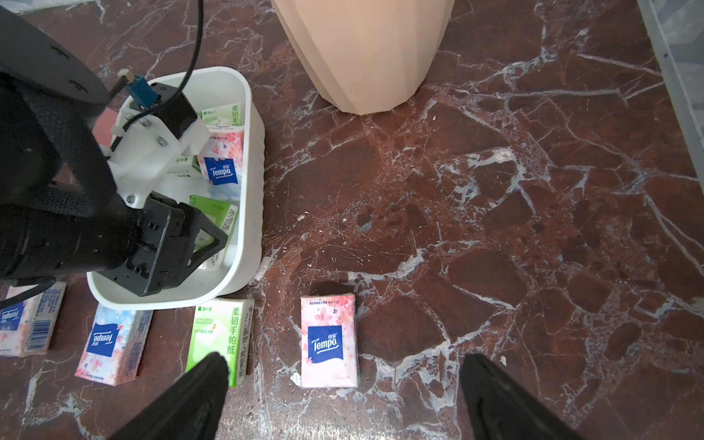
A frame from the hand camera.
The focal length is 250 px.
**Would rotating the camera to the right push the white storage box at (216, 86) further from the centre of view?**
Yes.

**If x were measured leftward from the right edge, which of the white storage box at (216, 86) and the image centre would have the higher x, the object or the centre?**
The object.

